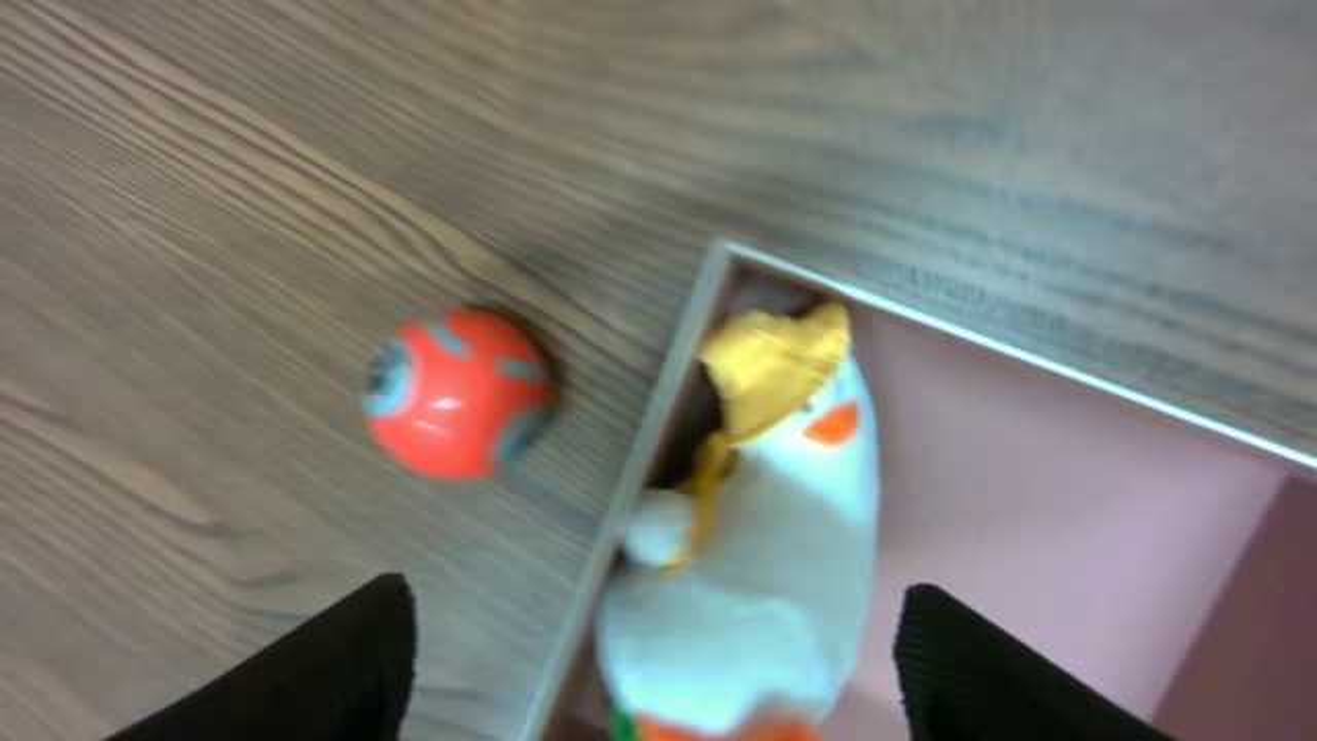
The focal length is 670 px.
the red ball span across (inches): 2.2
closer one (the plush duck, the box): plush duck
the red ball depth (inches): 8.0
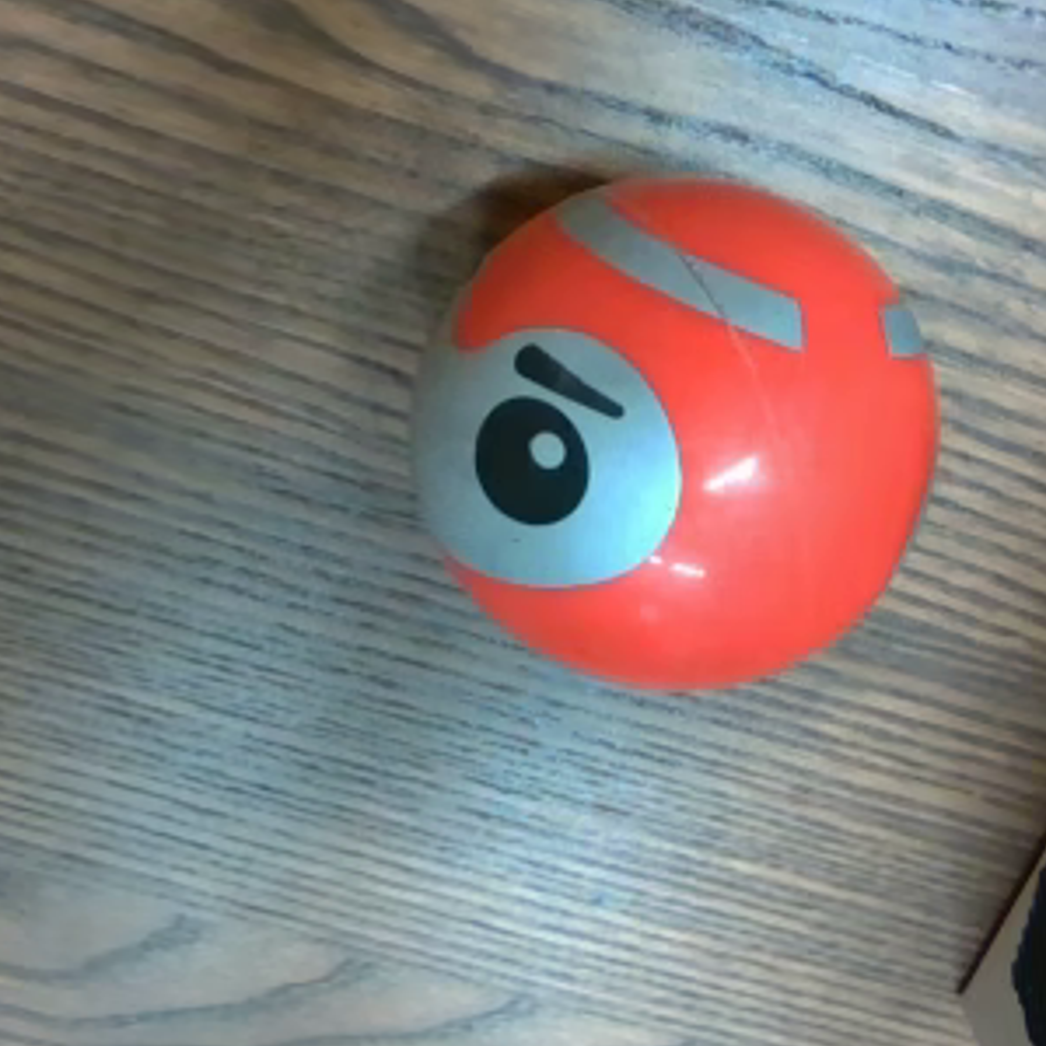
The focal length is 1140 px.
the orange toy span across (inches): 2.0
the orange toy depth (inches): 4.2
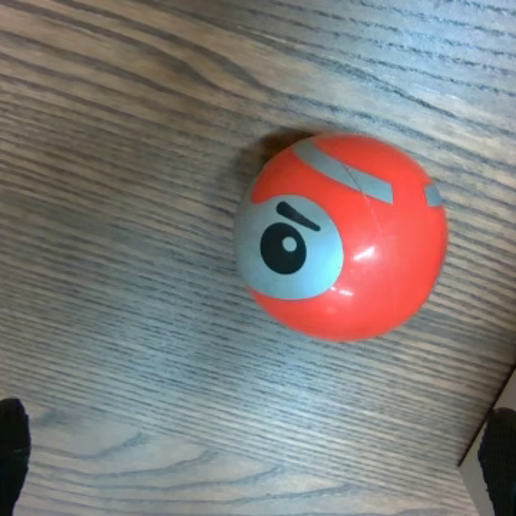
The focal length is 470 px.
the red ball depth (inches): 4.2
